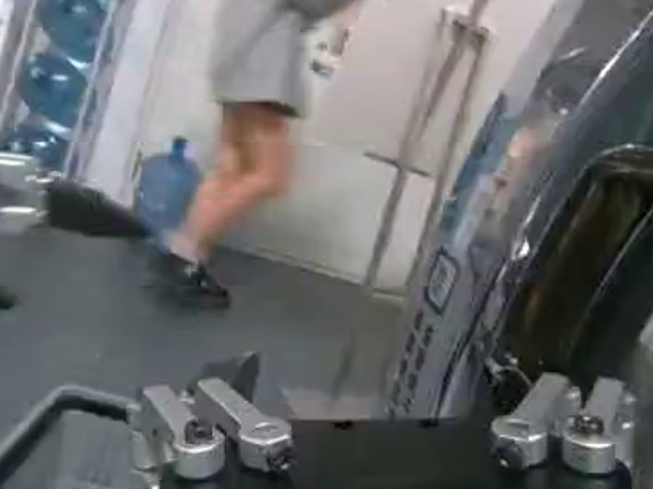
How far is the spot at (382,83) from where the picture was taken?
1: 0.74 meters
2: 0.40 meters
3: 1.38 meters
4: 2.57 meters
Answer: 3
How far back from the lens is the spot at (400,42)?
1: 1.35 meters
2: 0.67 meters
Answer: 1
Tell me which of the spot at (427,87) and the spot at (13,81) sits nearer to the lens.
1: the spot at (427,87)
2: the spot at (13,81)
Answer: 1
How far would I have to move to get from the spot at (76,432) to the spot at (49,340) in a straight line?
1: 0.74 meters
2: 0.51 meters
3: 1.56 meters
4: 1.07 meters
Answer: 1
